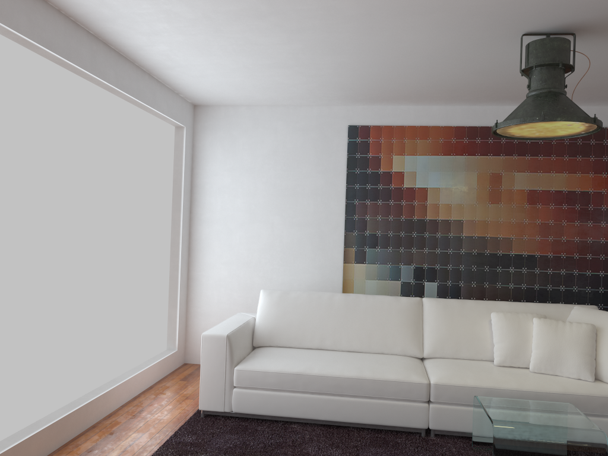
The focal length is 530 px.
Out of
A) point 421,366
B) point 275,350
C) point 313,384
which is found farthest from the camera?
point 275,350

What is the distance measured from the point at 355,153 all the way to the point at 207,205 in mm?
1501

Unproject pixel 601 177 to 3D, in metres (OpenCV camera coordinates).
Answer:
(2.60, -0.44, 4.59)

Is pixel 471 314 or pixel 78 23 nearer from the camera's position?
pixel 78 23

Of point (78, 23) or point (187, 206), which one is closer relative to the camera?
point (78, 23)

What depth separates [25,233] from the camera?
6041mm

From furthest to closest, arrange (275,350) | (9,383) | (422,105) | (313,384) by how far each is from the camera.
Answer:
(9,383), (422,105), (275,350), (313,384)

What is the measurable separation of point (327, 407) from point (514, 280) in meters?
2.22

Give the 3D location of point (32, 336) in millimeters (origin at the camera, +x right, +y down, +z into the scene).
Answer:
(-3011, 1204, 5849)

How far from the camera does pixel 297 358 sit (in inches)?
147

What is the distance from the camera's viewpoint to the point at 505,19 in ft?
9.38

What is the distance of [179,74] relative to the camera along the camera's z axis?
13.5 ft

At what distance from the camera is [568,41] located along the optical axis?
9.58ft

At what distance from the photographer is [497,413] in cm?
290

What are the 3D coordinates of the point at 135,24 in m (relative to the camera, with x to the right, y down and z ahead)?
(-1.00, -1.20, 3.11)

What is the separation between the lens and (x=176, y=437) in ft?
10.7

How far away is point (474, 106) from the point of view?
15.6 feet

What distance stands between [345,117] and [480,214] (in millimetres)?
1512

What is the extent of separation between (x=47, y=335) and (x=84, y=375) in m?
0.60

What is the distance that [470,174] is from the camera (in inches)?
187

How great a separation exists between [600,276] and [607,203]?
644mm

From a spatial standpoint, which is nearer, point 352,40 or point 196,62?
point 352,40

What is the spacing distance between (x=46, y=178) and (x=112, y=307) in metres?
1.70
